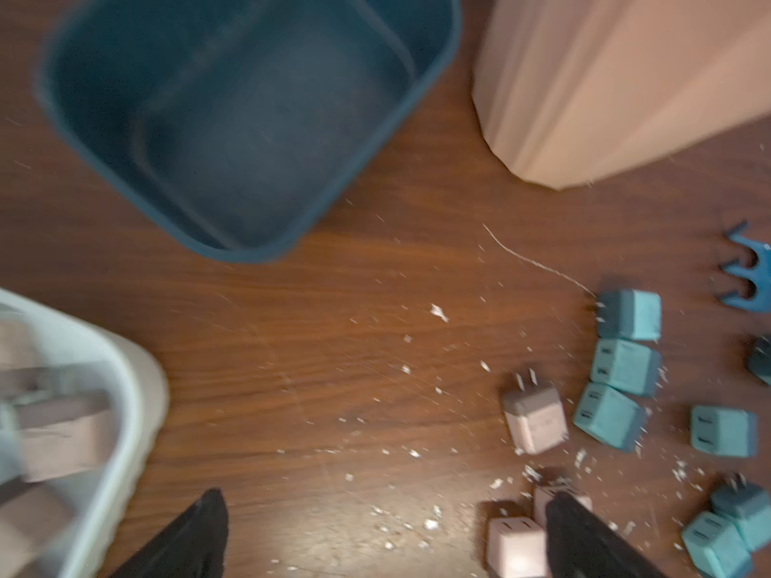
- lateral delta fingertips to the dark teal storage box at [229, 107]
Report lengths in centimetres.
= left: 11.9
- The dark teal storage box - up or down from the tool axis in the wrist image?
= up
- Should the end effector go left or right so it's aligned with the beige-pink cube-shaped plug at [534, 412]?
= right
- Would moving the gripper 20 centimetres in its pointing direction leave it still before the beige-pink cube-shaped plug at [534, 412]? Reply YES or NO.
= NO
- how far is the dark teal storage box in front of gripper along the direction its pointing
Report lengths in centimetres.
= 22.7
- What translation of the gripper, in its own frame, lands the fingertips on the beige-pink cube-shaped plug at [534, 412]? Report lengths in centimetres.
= right: 12.5, down: 10.9 and forward: 13.6
